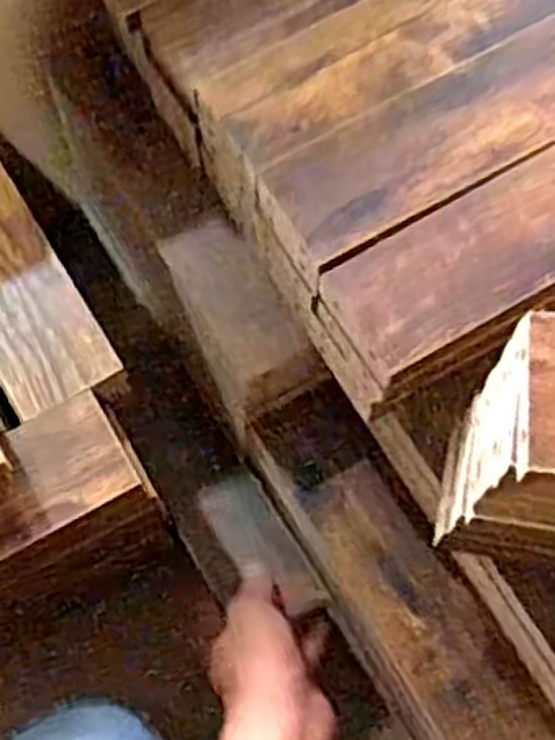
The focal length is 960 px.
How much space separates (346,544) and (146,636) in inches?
5.77

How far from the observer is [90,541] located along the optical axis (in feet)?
1.950

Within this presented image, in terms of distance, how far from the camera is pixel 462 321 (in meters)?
0.461

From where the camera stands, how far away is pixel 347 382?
516 mm

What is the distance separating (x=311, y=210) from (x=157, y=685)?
0.318 m

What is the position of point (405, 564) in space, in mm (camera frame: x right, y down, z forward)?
(73, 112, 551)

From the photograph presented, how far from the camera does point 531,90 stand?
51.3cm

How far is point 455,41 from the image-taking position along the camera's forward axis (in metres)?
0.525

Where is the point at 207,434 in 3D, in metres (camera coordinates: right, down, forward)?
(-0.047, 0.043, 0.637)

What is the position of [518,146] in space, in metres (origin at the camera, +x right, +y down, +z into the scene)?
(0.119, -0.110, 0.499)

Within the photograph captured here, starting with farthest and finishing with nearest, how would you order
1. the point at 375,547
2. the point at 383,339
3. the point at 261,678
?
the point at 375,547 > the point at 261,678 > the point at 383,339

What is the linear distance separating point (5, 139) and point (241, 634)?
349mm

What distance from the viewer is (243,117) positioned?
49.7cm

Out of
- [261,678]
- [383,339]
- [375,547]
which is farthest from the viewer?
[375,547]

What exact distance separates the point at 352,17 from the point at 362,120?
0.215 ft

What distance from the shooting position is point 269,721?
47.9 centimetres

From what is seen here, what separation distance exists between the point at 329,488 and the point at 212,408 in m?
0.114

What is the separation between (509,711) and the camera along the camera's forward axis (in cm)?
51.9

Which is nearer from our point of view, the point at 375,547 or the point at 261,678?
the point at 261,678

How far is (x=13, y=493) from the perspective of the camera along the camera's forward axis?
48.7 centimetres

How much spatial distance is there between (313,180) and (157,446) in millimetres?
225

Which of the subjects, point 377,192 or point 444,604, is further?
point 444,604
